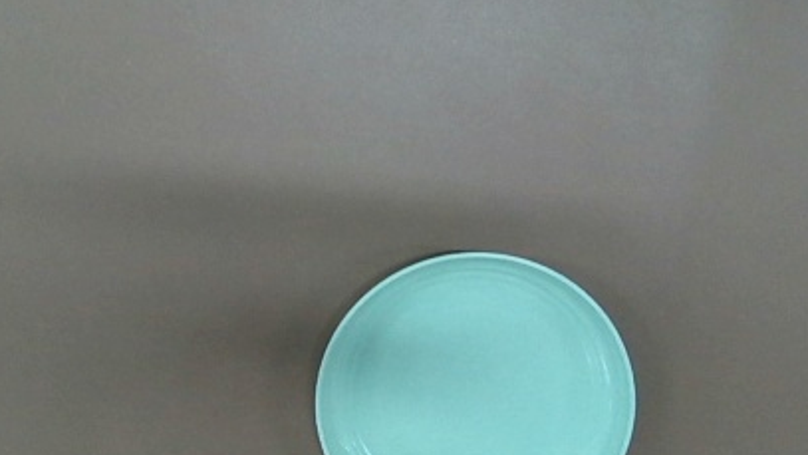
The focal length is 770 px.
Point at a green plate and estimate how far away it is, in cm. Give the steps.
Location: (477, 380)
Edge pixels: (316, 402), (634, 402)
Apparent size = 634 - 316 = 318 px
Real size: about 19.5 cm
Distance = focal length * real size / apparent size = 770 * 19.5 / 318 = 47.2 cm
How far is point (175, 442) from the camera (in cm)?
51.0
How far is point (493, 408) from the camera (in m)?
0.495
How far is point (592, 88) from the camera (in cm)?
46.6
